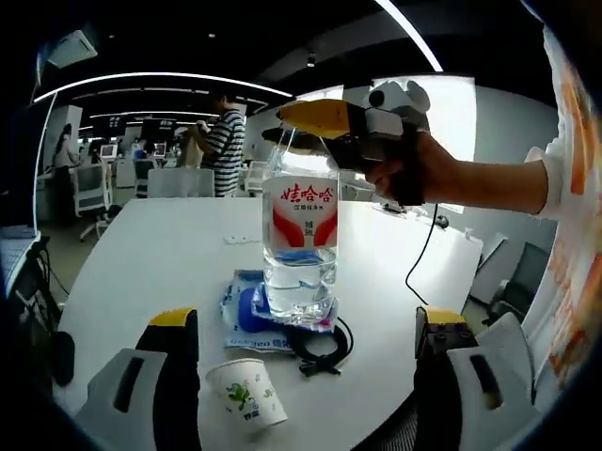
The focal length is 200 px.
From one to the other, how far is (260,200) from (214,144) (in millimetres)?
641

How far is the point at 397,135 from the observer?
0.444ft

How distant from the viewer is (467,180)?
0.541 ft

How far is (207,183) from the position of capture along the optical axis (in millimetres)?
1110

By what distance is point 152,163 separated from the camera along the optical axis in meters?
1.931

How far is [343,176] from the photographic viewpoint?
322.7 centimetres

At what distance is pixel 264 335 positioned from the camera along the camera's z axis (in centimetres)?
26.0

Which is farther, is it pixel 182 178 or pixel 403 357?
pixel 182 178

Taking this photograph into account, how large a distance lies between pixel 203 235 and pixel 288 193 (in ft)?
1.819

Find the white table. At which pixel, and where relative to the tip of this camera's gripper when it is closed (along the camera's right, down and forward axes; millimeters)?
(169, 254), offset (-355, 32, 301)

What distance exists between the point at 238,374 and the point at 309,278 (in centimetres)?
13.7

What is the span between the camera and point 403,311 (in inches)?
14.91

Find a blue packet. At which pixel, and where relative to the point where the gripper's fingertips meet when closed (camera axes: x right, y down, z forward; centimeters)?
[246, 310], offset (-9.8, 9.7, 17.5)

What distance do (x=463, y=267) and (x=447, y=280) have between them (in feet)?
0.783

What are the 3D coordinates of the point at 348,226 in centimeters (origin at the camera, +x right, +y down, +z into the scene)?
(20.2, 2.0, 95.0)

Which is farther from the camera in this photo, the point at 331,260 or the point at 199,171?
the point at 199,171

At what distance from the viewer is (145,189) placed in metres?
2.022

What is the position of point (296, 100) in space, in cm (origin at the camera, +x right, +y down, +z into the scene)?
(-24.7, -303.1, 423.2)

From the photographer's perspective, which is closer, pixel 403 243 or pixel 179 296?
pixel 179 296
